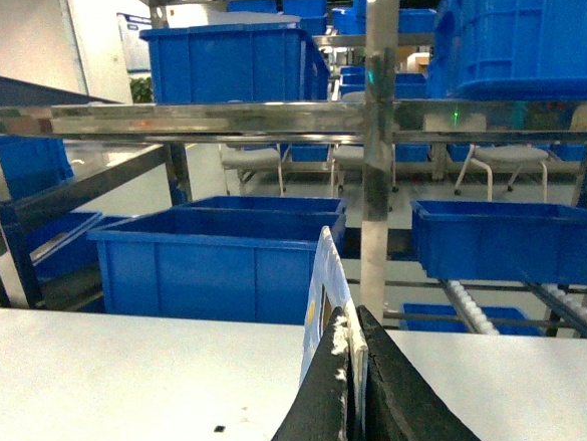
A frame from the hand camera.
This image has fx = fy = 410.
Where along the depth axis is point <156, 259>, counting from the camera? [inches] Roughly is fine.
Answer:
30 in
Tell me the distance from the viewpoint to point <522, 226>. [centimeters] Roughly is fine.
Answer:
97 cm
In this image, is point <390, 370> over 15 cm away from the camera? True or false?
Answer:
false
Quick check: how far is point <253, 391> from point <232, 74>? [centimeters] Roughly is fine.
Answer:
61 cm
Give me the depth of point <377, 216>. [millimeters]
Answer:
581 mm
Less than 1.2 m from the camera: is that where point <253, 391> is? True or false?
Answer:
true
